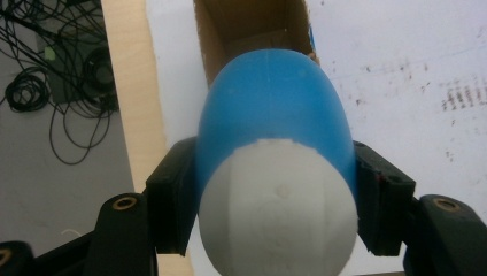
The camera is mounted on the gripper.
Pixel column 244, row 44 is 2 cm above the table.
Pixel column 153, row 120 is 0 cm above the table.
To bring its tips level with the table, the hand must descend 28 cm.
